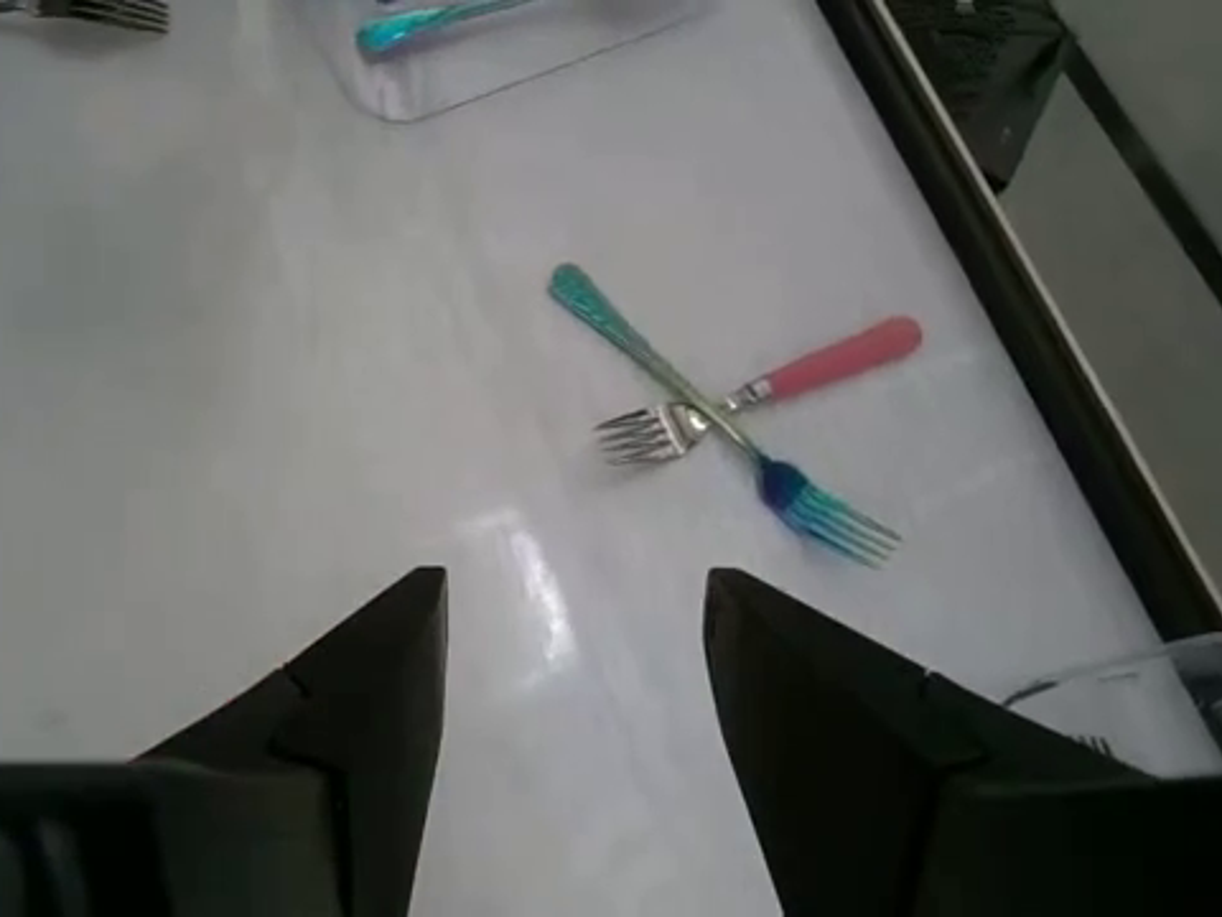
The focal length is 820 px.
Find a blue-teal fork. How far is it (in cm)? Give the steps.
Location: (810, 510)
Edges: (551, 286), (879, 561)
Size in the image = sqrt((879 - 551)^2 + (561 - 286)^2) = 428 px
Actual size: about 21.4 cm
Distance = focal length * actual size / size in the image = 820 * 21.4 / 428 = 41.0 cm
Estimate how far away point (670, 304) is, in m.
0.438
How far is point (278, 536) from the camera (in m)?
0.367
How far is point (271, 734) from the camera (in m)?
0.062
